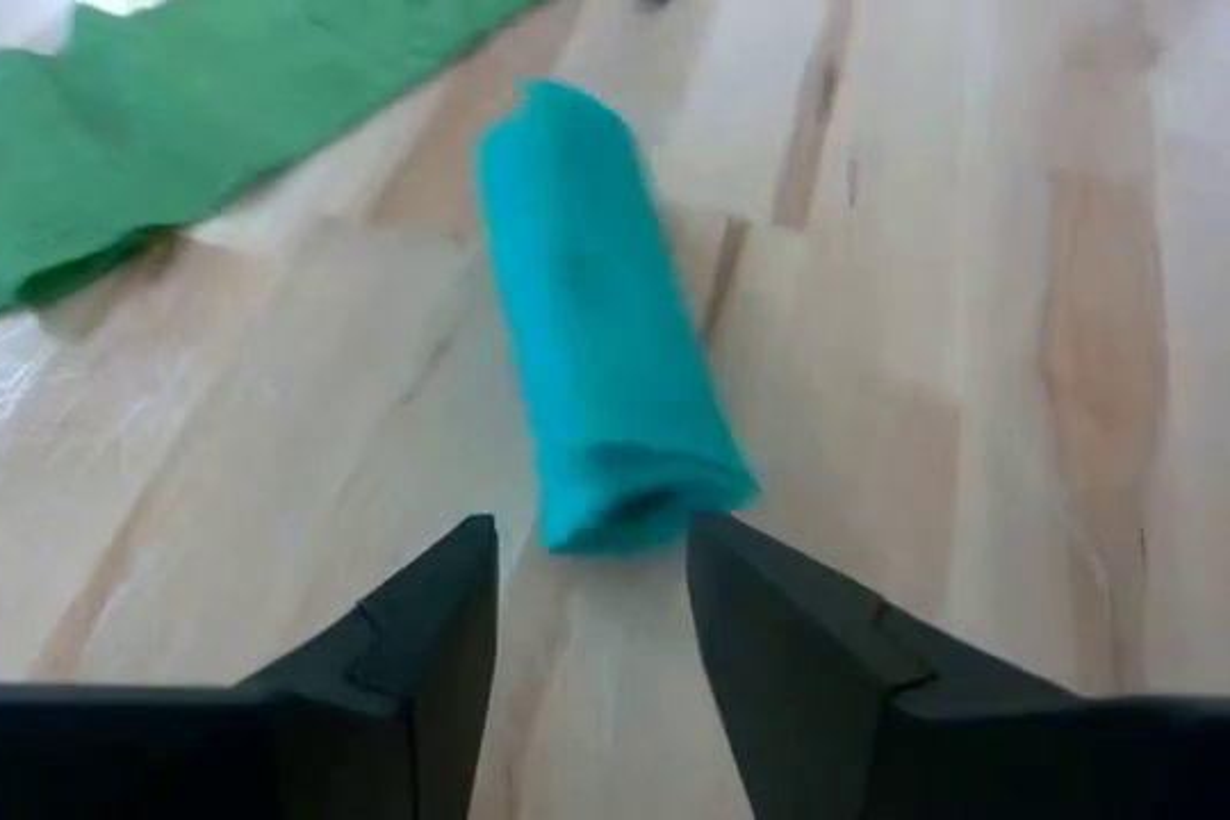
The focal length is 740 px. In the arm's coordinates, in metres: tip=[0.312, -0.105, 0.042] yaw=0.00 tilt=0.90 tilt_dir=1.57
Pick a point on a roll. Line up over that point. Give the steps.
Roll: at (616, 488)
Spot straight below the gripper: (566, 636)
Gap right in the picture ≈ 0.008 m
Gap up in the picture ≈ 0.019 m
Picture right, in the arm's axes = (cos(yaw), sin(yaw)) = (cos(0.00), sin(0.00)) = (1.000, 0.000)
Picture up, in the arm's axes = (-sin(yaw), cos(yaw)) = (0.000, 1.000)
Move = gap right × picture right + gap up × picture up = 0.008 × (1.000, 0.000) + 0.019 × (0.000, 1.000) = (0.008, 0.019) m
New position = tip + move = (0.312, -0.105) + (0.008, 0.019) = (0.320, -0.086) m
Distance to move = √(0.008² + 0.019²) = 0.021 m
Lined up already (within 0.02 m)? 0.021 ≥ 0.02, so no
